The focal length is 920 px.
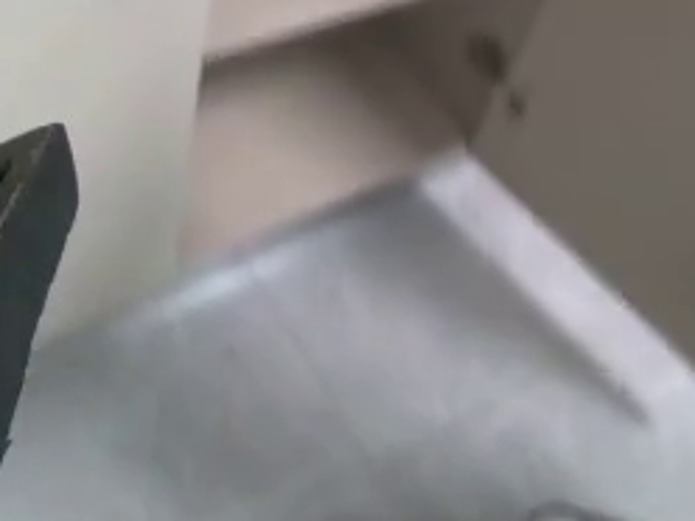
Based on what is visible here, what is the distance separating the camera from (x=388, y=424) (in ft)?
3.109

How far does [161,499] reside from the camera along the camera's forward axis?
85.5 centimetres

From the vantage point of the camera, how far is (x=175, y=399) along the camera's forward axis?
0.899m

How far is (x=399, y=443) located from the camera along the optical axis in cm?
94.2

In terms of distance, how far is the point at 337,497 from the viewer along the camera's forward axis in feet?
2.959

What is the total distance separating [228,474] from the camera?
88.2cm

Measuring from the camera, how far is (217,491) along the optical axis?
873mm
